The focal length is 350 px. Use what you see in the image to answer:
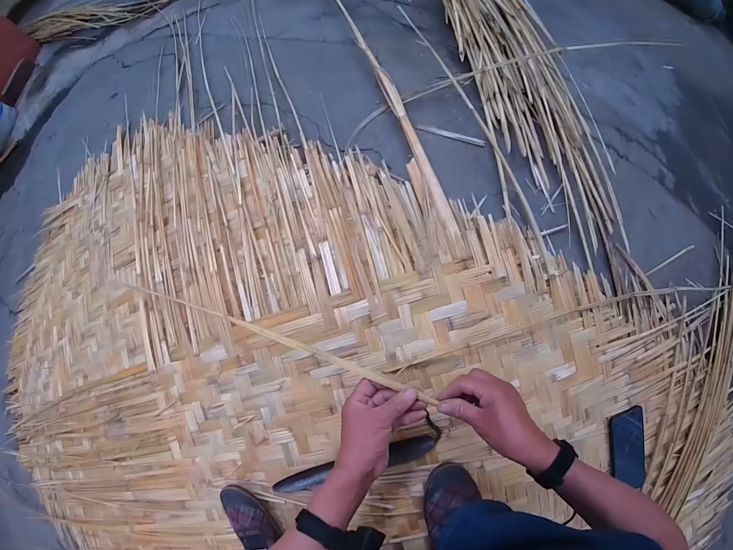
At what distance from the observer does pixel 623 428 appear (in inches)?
17.69

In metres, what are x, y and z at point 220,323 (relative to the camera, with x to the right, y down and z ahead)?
(-0.248, 0.079, 0.559)

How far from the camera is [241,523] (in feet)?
1.462

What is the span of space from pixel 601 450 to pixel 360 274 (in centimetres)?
52.2

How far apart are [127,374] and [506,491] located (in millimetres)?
755

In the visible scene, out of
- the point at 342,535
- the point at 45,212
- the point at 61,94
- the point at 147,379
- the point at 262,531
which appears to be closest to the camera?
the point at 342,535

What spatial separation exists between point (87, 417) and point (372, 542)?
709mm

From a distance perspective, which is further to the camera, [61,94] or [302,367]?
[61,94]

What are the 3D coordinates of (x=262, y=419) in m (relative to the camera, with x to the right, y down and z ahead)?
(-0.171, 0.234, 0.526)

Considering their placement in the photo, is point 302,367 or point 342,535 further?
point 302,367

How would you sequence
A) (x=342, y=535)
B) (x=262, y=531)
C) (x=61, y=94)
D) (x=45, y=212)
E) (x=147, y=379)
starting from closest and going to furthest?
(x=342, y=535) → (x=262, y=531) → (x=147, y=379) → (x=45, y=212) → (x=61, y=94)

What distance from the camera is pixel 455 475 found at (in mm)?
464

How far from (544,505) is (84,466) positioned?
1.009m

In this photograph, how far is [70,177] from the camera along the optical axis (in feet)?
2.423

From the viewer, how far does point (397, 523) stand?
0.474 metres

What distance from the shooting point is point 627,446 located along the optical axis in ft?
1.436

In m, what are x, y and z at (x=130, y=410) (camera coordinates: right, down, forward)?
(-0.480, 0.263, 0.560)

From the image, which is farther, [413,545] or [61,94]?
[61,94]

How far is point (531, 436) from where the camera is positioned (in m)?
0.323

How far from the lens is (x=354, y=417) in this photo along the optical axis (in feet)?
1.262

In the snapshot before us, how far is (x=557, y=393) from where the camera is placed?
1.591 feet

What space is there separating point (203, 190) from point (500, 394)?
0.621m

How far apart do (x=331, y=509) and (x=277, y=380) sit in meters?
0.257
